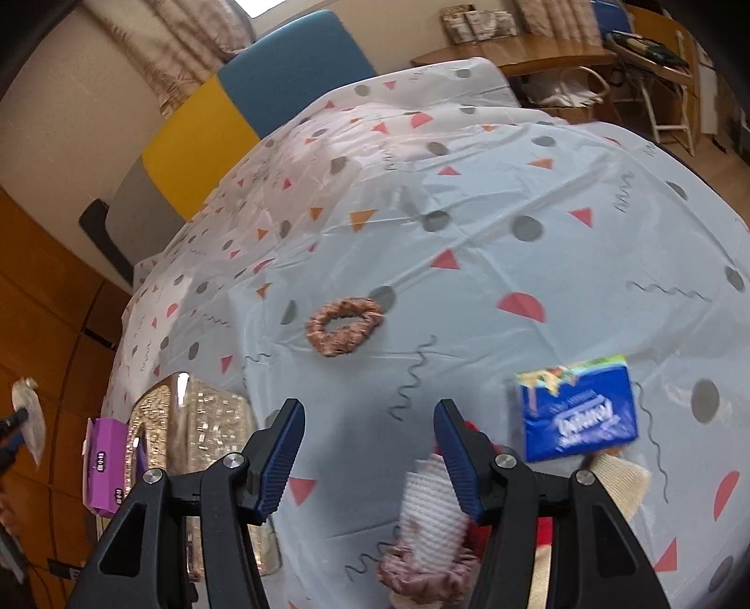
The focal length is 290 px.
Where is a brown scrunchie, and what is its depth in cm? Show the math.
Location: (345, 326)
Edge pixels: (315, 349), (371, 298)
Span in the image = √((371 - 315)² + (349 - 298)²) = 76 px
True span ≈ 6.9 cm
Depth = focal length · true span / span in the image = 290 · 6.9 / 76 = 26.3 cm
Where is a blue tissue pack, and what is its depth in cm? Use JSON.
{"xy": [579, 415], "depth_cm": 12.2}
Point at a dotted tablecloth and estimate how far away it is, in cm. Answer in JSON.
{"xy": [469, 211], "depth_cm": 26.1}
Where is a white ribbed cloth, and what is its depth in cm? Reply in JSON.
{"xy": [431, 520], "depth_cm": 12.0}
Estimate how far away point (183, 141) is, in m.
0.616
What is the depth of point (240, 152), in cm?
67.6
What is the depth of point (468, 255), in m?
0.241
